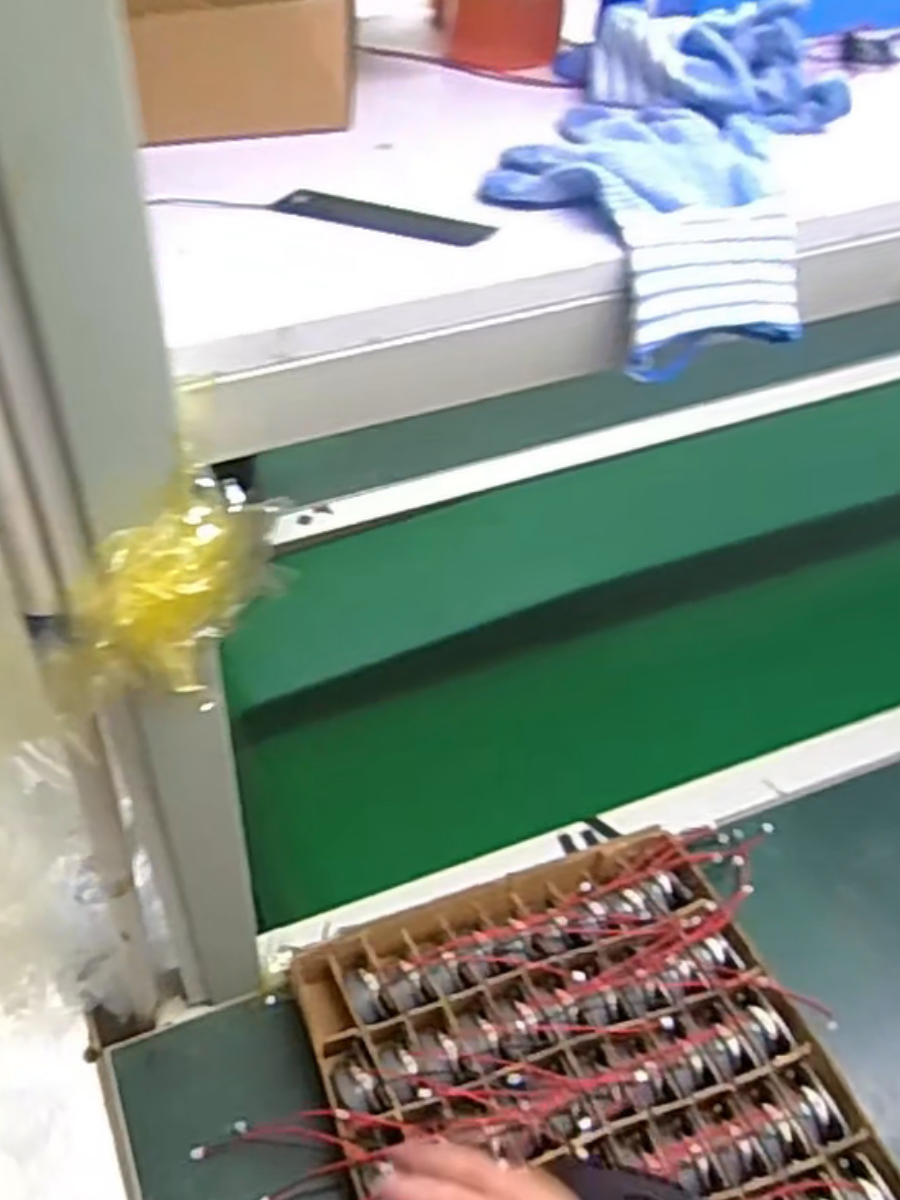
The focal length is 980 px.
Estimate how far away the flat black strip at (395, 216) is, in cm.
43.8
